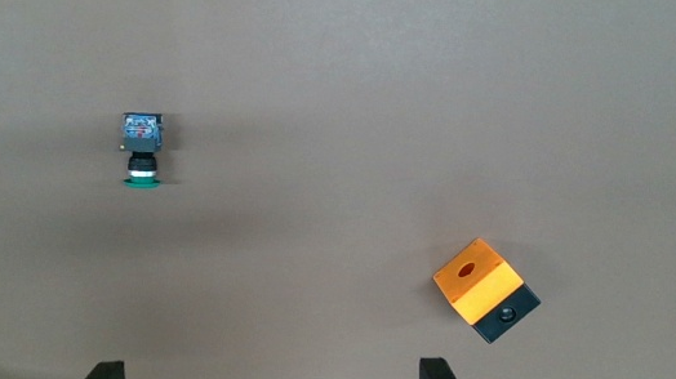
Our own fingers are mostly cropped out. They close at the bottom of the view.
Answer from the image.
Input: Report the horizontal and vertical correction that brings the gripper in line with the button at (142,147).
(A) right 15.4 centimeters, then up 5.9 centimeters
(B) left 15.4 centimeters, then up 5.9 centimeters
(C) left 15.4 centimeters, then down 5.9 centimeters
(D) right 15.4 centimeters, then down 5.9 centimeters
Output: B
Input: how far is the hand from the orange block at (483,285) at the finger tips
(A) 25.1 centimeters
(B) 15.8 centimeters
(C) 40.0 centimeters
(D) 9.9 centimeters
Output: C
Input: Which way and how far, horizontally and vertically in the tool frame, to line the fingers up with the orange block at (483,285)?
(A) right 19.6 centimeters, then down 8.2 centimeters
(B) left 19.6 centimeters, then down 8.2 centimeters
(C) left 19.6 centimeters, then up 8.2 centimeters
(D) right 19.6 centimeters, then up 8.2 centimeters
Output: A
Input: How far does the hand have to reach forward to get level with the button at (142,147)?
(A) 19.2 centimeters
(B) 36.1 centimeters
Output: B
